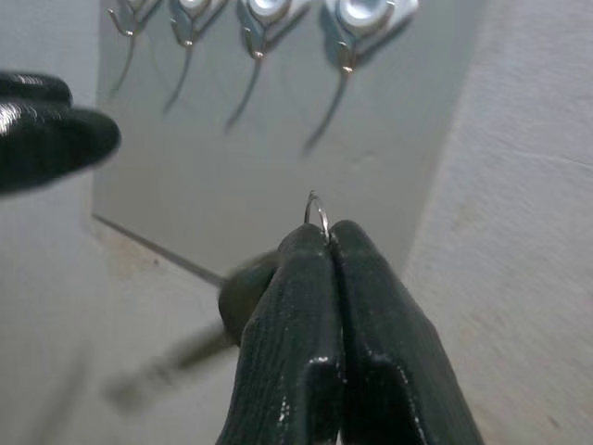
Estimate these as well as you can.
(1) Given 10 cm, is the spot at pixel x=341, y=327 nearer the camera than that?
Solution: Yes.
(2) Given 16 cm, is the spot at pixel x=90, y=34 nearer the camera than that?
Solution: No.
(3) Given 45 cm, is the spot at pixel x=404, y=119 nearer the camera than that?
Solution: Yes.
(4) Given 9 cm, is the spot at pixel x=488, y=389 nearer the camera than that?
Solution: No.
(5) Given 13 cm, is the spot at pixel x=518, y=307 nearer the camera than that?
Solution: No.
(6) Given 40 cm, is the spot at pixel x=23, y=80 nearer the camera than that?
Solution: Yes.
